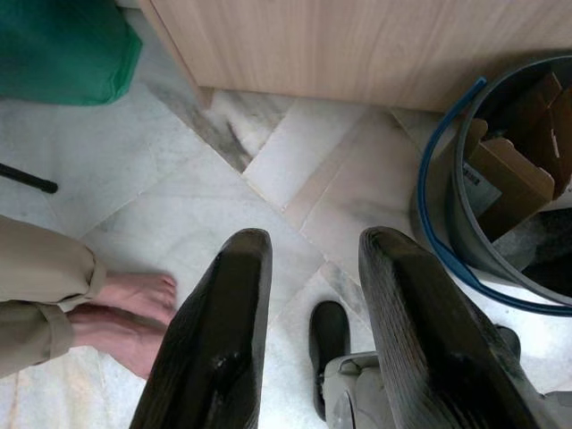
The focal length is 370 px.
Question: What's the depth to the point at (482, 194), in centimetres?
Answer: 50.0cm.

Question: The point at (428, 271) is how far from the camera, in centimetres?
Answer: 6.9cm.

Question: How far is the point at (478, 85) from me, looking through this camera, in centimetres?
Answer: 43.2cm.

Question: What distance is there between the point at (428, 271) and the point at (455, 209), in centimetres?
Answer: 40.4cm.

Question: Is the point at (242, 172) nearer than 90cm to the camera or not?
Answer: Yes.

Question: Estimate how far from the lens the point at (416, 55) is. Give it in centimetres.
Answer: 46.4cm.

